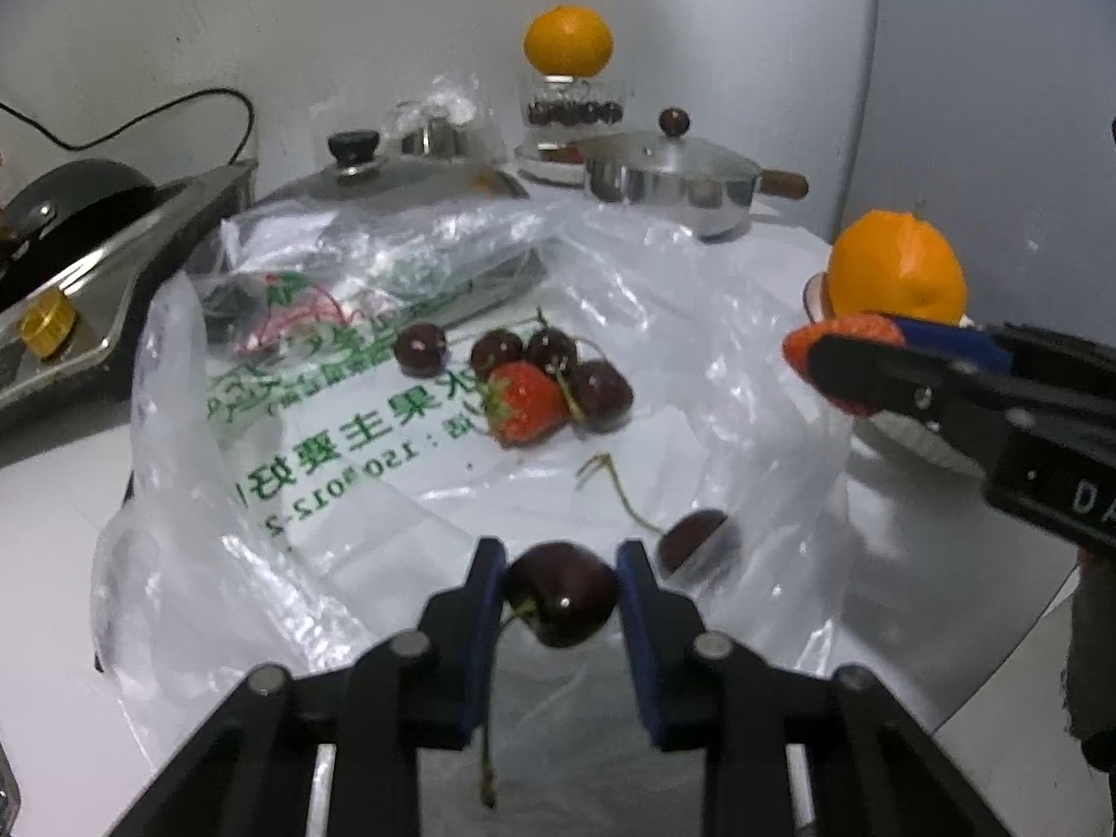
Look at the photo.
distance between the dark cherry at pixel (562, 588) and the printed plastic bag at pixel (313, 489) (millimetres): 135
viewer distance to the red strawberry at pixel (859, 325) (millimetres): 121
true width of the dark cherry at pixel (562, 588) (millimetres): 23
